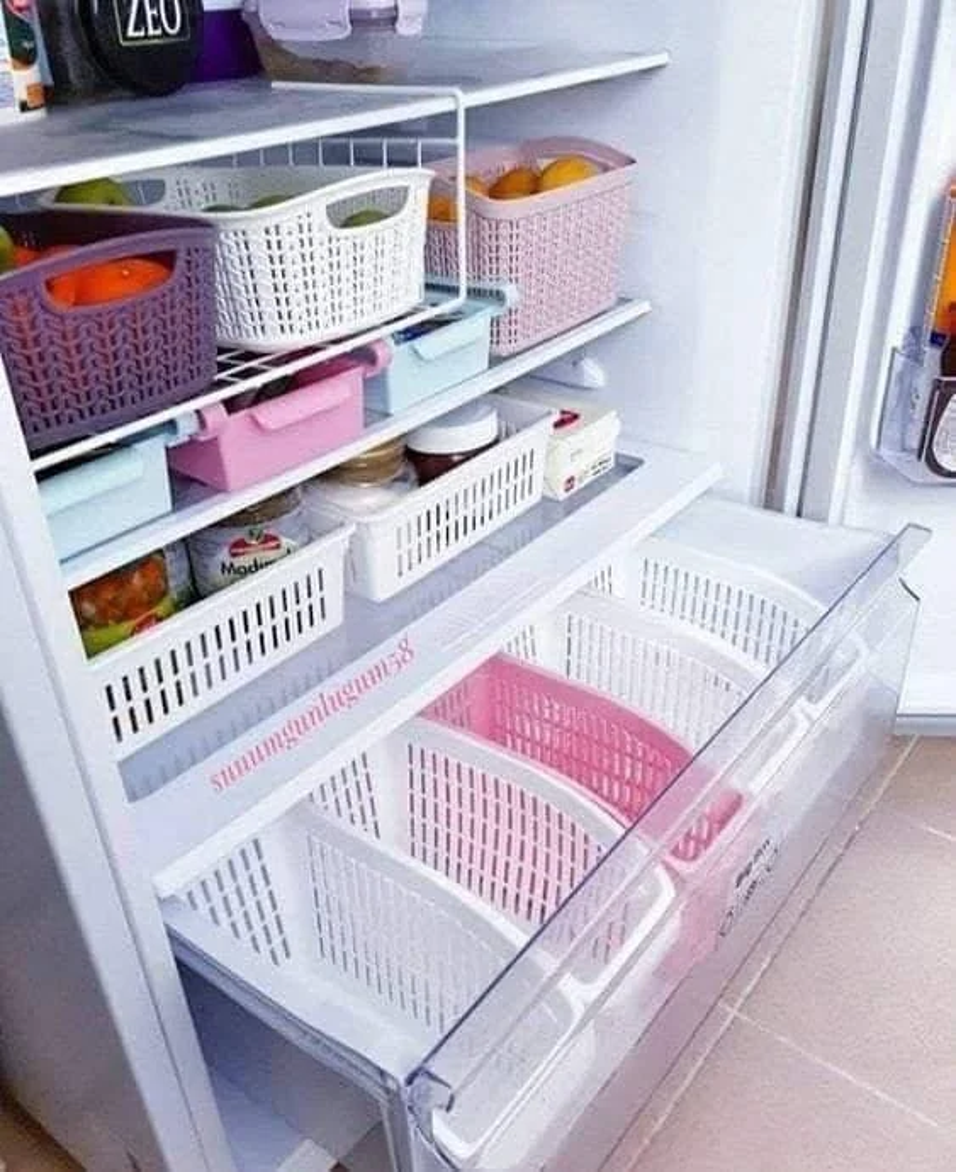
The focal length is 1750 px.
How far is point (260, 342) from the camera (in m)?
1.173
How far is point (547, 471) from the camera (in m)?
1.491
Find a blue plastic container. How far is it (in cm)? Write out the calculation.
Location: (109, 493)
Edges: (50, 530), (187, 430)
Apparent size = √((187 − 50)² + (530 − 430)²) = 170 px
Actual size ≈ 10.7 cm
Depth = focal length × actual size ÷ apparent size = 1750 × 10.7 ÷ 170 = 110.1 cm
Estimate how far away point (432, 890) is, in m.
1.143
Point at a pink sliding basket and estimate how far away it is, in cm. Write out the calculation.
Location: (281, 425)
Edges: (180, 474), (388, 362)
Apparent size = √((388 − 180)² + (474 − 362)²) = 236 px
Actual size ≈ 16.1 cm
Depth = focal length × actual size ÷ apparent size = 1750 × 16.1 ÷ 236 = 119.4 cm
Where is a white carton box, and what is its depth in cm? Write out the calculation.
Location: (573, 439)
Edges: (551, 389), (590, 483)
Apparent size = √((590 − 551)² + (483 − 389)²) = 102 px
Actual size ≈ 8.7 cm
Depth = focal length × actual size ÷ apparent size = 1750 × 8.7 ÷ 102 = 149.3 cm
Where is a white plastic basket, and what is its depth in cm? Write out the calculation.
Location: (301, 245)
Edges: (114, 211), (423, 265)
Apparent size = √((423 − 114)² + (265 − 211)²) = 314 px
Actual size ≈ 21.0 cm
Depth = focal length × actual size ÷ apparent size = 1750 × 21.0 ÷ 314 = 117.0 cm
